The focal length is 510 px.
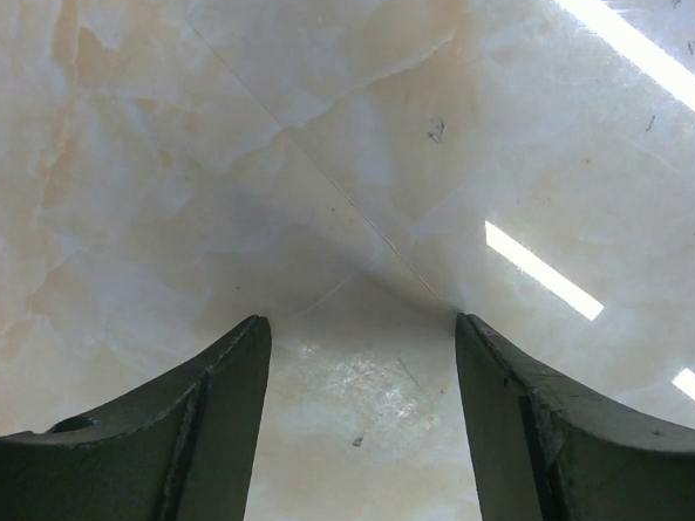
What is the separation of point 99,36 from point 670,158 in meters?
0.154

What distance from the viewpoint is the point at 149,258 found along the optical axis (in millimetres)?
149

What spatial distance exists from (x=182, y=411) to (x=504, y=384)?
60 mm

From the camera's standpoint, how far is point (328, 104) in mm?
133

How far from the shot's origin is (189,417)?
8.0 cm

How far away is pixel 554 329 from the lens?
0.150 m

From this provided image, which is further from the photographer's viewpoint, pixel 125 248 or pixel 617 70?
pixel 125 248

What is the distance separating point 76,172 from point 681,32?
16.4 centimetres

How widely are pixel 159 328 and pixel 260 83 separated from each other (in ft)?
0.258

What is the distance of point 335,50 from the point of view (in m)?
0.129

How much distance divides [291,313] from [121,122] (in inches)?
2.77

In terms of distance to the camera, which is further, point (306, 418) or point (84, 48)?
point (306, 418)

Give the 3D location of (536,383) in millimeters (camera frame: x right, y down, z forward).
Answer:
(35, 23, 92)

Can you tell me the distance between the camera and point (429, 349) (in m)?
0.154

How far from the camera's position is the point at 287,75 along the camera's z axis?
13.2 cm

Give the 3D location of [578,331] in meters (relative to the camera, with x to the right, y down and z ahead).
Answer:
(0.069, 0.021, 0.149)

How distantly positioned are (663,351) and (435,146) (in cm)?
9.4

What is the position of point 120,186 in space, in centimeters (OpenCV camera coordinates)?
(-6.3, -2.1, 14.3)

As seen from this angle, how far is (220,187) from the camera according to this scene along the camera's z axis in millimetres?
142

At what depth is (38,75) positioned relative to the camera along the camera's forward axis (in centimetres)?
13.5

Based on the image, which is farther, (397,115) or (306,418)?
(306,418)
